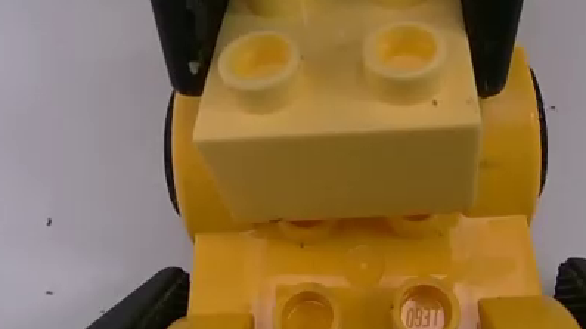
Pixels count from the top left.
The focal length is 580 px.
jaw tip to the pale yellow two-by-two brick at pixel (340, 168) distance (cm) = 3.6
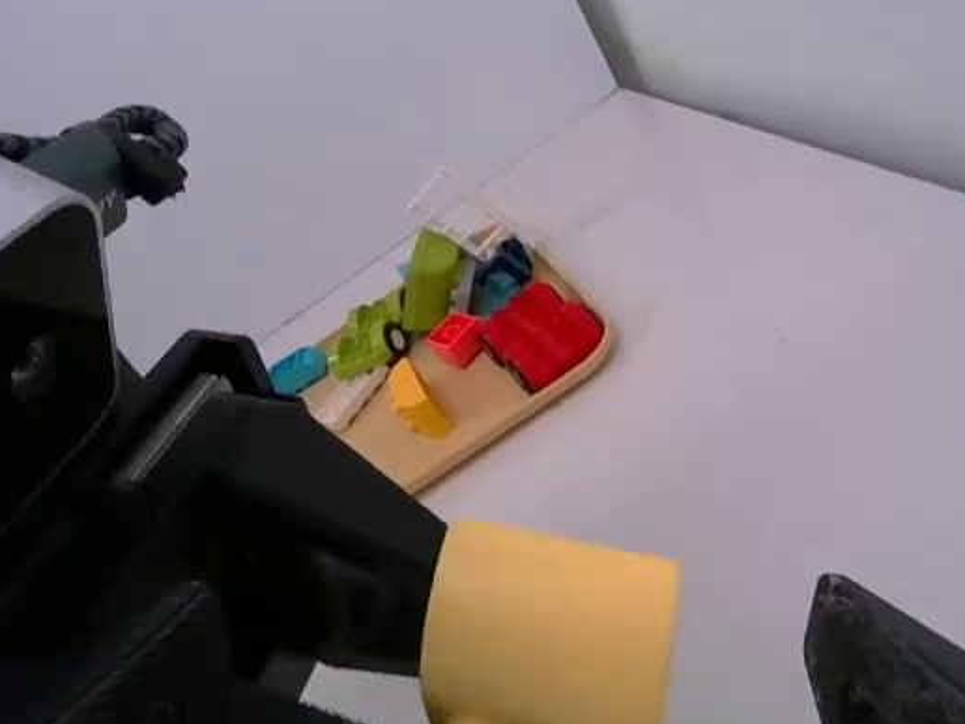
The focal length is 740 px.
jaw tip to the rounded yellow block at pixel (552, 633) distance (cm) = 0.6
